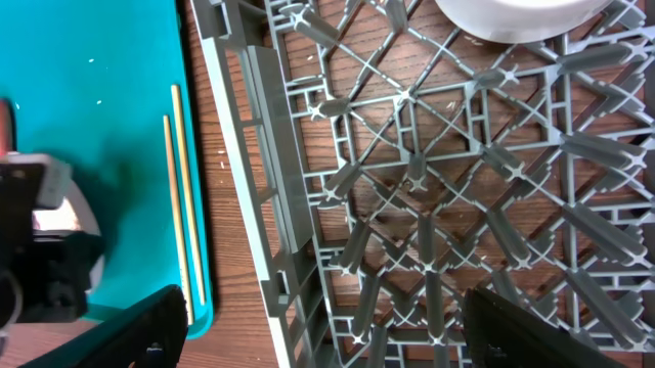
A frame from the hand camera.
The distance between the lens and the chopsticks at (x=175, y=194) is 13.8 inches.
The left-right offset of the chopsticks at (x=175, y=194) with respect to the end effector is 6.3 inches left.
